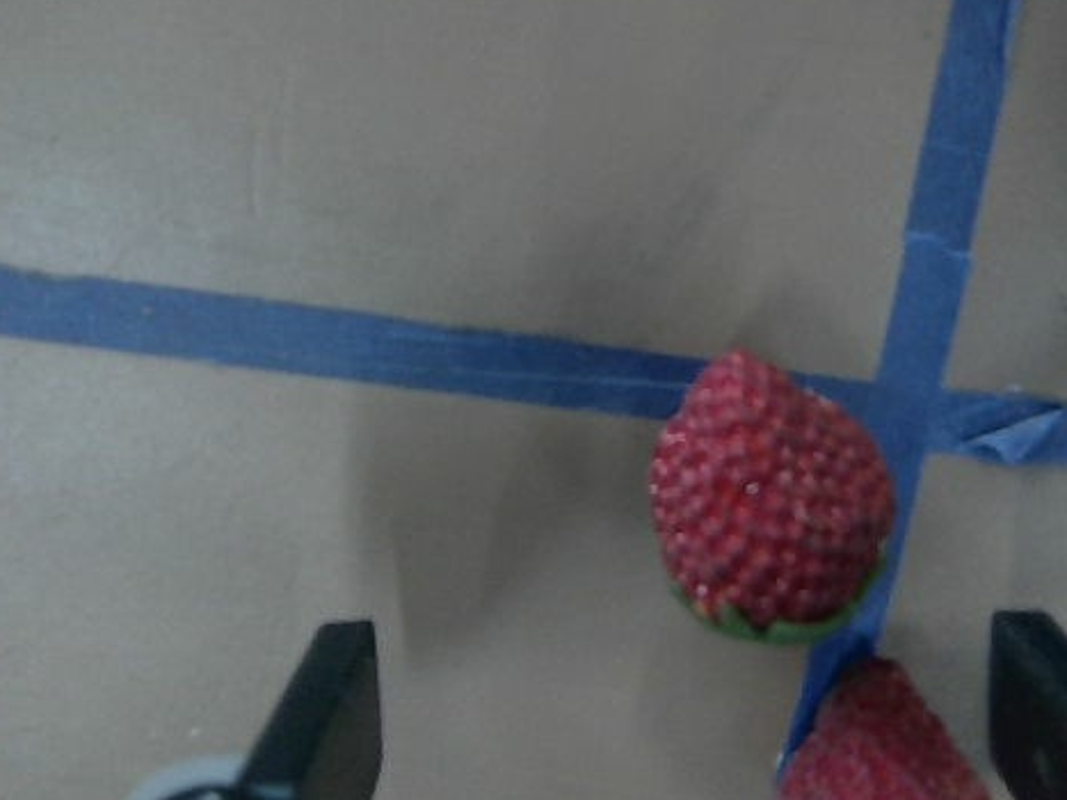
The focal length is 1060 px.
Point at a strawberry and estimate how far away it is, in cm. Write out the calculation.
Location: (768, 483)
Edge pixels: (658, 443), (874, 575)
Size in the image = sqrt((874 - 658)^2 + (575 - 443)^2) = 253 px
Real size: about 3.1 cm
Distance from the camera = focal length * real size / size in the image = 1060 * 3.1 / 253 = 13.0 cm
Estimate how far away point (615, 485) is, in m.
0.153
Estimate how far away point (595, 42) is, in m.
0.140
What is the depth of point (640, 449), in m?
0.152
